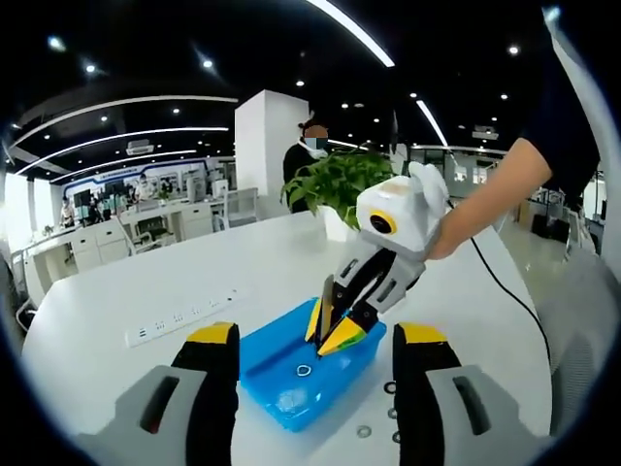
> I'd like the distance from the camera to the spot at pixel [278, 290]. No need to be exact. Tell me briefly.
The z-distance from the camera to the spot at pixel [278, 290] is 41 cm.
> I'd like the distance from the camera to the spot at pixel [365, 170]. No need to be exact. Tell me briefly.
The z-distance from the camera to the spot at pixel [365, 170] is 56 cm.
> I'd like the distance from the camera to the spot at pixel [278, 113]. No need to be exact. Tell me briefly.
The z-distance from the camera to the spot at pixel [278, 113] is 297 cm.
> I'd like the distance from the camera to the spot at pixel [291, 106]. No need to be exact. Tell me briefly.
The z-distance from the camera to the spot at pixel [291, 106] is 313 cm.
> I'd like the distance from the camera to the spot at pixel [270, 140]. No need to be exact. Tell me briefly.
The z-distance from the camera to the spot at pixel [270, 140] is 294 cm.
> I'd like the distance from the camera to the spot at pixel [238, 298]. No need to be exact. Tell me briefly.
The z-distance from the camera to the spot at pixel [238, 298] is 38 cm.
